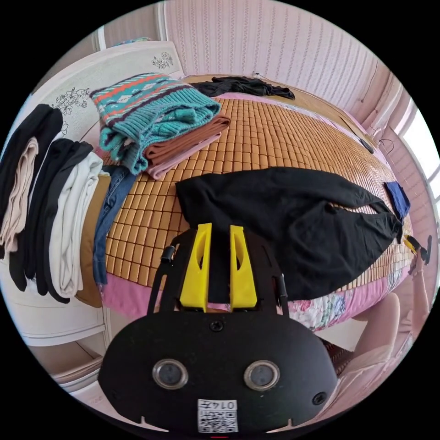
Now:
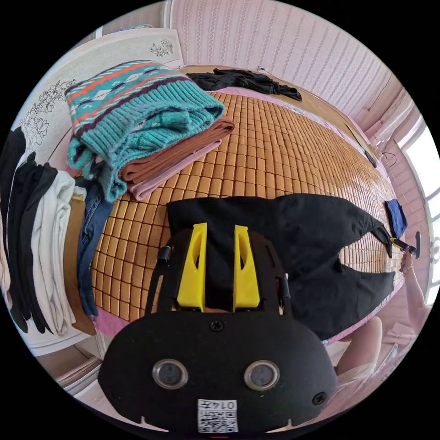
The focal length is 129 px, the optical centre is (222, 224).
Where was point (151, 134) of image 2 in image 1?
[168, 124]
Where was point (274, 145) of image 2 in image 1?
[266, 135]
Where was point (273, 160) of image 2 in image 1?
[266, 146]
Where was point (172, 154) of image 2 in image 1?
[182, 141]
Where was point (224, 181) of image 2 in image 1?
[225, 162]
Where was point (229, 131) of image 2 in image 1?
[226, 126]
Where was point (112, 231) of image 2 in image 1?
[131, 205]
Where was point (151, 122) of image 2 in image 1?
[168, 116]
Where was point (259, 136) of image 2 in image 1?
[253, 129]
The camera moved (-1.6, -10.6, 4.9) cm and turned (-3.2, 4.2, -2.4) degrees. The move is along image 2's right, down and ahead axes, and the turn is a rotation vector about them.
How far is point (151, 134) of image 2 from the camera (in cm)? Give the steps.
Same point in image 1: (168, 124)
Lens distortion: too large to triangulate
Depth by eye ~ 16.7 cm
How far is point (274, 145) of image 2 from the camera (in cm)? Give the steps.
Same point in image 1: (266, 135)
Lens distortion: too large to triangulate
Depth by eye ~ 37.8 cm
